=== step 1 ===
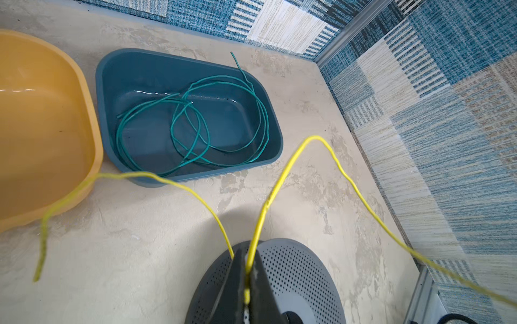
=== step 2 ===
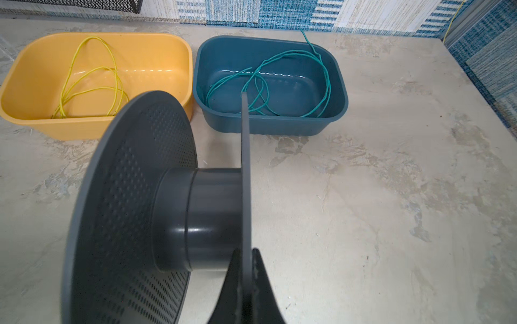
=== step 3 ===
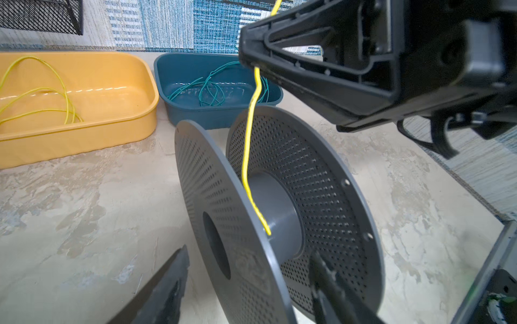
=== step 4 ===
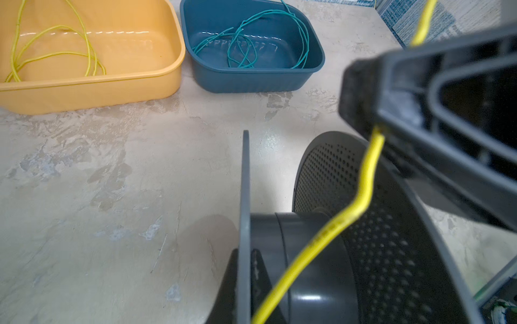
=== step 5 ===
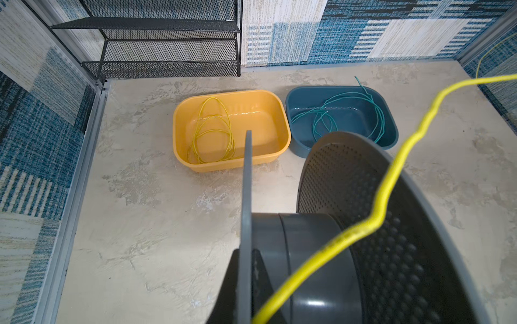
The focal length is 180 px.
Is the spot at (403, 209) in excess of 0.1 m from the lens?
no
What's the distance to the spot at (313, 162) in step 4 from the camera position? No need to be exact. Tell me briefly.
The camera is 0.16 m from the spot at (313, 162) in step 4.
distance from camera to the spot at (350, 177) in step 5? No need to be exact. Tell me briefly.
Estimated at 0.11 m.
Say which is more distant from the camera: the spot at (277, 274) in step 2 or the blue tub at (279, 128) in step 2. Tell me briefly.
I think the blue tub at (279, 128) in step 2.
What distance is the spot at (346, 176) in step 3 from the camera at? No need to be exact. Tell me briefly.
Roughly 0.10 m from the viewpoint.
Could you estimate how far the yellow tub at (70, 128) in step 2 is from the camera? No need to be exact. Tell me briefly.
About 0.25 m from the camera.
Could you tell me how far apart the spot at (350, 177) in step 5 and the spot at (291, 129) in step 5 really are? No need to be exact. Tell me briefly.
roughly 0.29 m
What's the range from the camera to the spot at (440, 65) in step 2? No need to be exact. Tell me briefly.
Depth: 0.46 m.
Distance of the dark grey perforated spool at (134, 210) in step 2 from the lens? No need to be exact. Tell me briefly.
Roughly 0.09 m.
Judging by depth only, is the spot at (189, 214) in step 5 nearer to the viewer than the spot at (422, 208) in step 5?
no
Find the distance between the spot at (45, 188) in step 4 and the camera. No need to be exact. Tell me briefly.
Maybe 0.21 m.
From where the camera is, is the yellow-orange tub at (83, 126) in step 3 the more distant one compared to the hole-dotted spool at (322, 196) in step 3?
yes
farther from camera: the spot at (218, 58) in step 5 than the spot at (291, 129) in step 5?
yes
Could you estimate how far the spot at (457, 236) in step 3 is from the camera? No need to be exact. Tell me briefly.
0.37 m.
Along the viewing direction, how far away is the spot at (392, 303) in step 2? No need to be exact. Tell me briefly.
Looks like 0.24 m.
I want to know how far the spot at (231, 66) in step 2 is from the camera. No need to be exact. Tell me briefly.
It's roughly 0.36 m from the lens.
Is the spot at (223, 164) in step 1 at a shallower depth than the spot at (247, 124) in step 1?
yes
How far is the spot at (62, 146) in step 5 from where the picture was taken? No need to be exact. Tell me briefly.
0.42 m, roughly.
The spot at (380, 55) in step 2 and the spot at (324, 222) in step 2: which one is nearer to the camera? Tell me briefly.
The spot at (324, 222) in step 2, I think.
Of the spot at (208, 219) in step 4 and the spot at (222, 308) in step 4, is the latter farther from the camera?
no
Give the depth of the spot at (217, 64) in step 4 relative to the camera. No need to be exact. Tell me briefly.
The camera is 0.34 m from the spot at (217, 64) in step 4.
